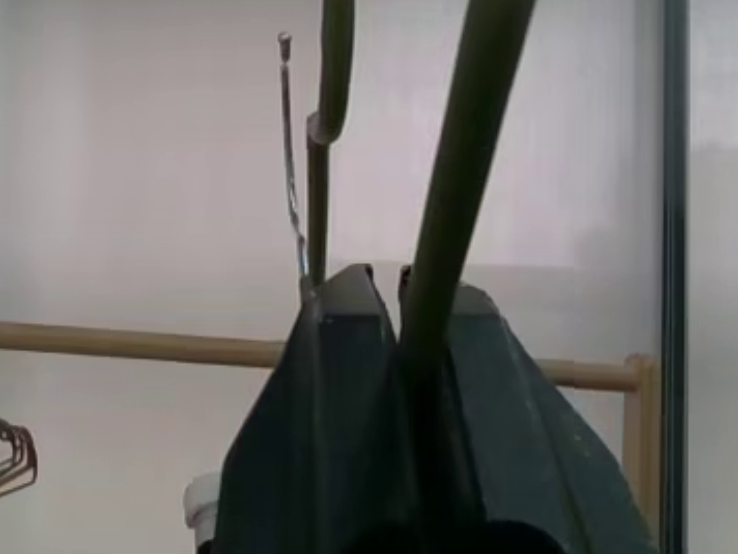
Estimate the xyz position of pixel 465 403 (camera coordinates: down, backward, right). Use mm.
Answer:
(10, -69, 8)

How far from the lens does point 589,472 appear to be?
6.9 centimetres

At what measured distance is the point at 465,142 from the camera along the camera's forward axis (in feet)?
0.209

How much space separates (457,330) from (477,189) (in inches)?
0.57

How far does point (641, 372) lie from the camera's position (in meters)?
0.808

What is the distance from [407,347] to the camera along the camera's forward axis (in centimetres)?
7.3

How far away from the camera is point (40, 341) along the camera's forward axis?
81.0 centimetres

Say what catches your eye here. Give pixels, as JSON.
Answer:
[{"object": "white blind", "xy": [266, 164]}, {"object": "hanger", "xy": [475, 63]}]

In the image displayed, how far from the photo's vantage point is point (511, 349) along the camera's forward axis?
7.5cm

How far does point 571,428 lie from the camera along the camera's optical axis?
72mm

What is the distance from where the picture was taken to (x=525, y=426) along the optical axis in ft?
0.225

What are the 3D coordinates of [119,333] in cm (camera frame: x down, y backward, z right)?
(5.7, -82.0, -25.5)
